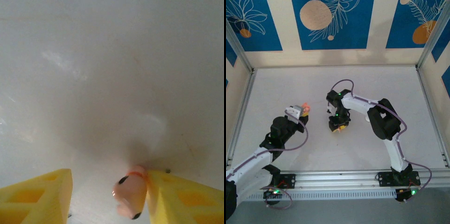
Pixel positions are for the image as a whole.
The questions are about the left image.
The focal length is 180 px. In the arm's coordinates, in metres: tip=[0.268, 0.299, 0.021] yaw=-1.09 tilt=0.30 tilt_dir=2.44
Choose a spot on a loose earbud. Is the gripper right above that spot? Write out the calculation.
Loose earbud: at (130, 197)
Going straight down, the gripper lands at: (112, 166)
Error right in the image ≈ 0.012 m
Error up in the image ≈ 0.005 m (as if seen from straight overhead; perspective puts the point's pixel below the landing spot)
Image right, in the arm's axes = (cos(yaw), sin(yaw)) = (cos(-1.09), sin(-1.09)) = (0.462, -0.887)
Image up, in the arm's axes = (-sin(yaw), cos(yaw)) = (0.887, 0.462)
Move = error right × image right + error up × image up = 0.012 × (0.462, -0.887) + 0.005 × (0.887, 0.462) = (0.010, -0.008) m
Goal = tip + move = (0.268, 0.299) + (0.010, -0.008) = (0.278, 0.291) m
Length of the move = √(0.010² + (-0.008)²) = 0.013 m
Lined up (within 0.02 m)? 0.013 < 0.02, so yes
